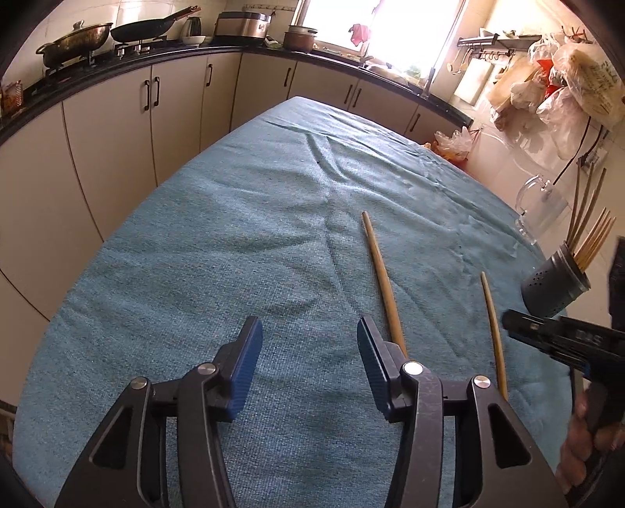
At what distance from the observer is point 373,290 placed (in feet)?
0.554

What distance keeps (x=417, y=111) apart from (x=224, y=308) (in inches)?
58.31

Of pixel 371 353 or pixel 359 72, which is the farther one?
pixel 359 72

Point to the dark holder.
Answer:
(555, 287)

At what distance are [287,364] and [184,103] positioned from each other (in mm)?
1208

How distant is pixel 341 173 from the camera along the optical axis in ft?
0.860

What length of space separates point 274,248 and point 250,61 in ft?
4.994

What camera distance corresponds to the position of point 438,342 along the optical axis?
0.156m

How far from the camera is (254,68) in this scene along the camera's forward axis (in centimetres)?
108.5

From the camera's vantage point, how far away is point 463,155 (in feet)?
3.292

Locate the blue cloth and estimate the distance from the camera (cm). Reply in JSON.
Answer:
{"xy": [234, 242], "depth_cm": 15.8}

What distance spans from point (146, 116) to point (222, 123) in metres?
0.743

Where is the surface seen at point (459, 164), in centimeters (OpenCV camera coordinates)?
(82.5, -53.0, 107.1)

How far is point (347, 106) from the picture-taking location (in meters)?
1.188

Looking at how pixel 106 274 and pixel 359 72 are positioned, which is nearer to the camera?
pixel 106 274

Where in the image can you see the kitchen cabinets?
(116, 128)

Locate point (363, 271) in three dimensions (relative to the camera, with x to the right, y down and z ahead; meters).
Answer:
(0.039, 0.009, 0.176)

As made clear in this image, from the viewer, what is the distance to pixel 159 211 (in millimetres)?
153

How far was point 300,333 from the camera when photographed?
0.436 feet

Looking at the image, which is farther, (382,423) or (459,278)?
(459,278)
